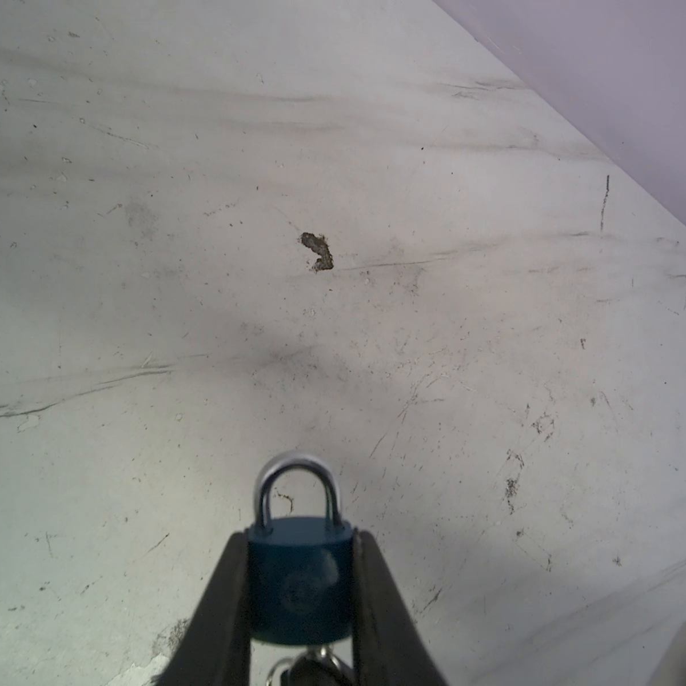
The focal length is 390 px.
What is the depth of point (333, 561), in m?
0.082
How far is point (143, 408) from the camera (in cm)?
22.9
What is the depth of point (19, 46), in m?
0.226
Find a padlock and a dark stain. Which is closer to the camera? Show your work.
Padlock: at (299, 549), depth ~ 8.2 cm
Dark stain: at (315, 241), depth ~ 28.8 cm
Comparison: 8.2 < 28.8
Closer: padlock
